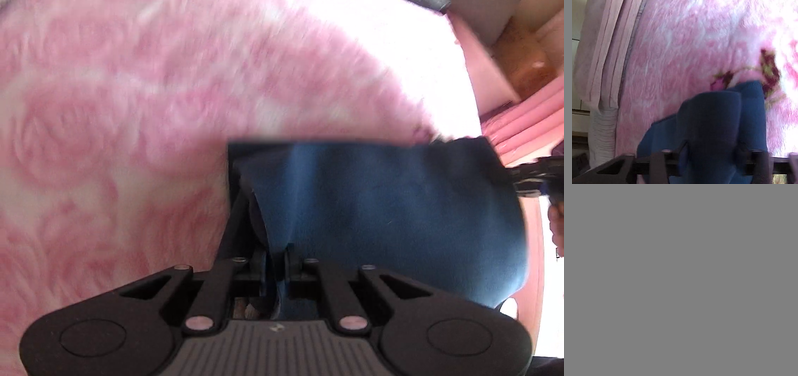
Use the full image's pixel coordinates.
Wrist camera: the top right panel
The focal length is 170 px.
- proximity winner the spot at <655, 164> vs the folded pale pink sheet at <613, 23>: The spot at <655, 164>
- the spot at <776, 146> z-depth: 16.4 centimeters
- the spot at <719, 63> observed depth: 26.4 centimeters
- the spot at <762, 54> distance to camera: 19.7 centimeters
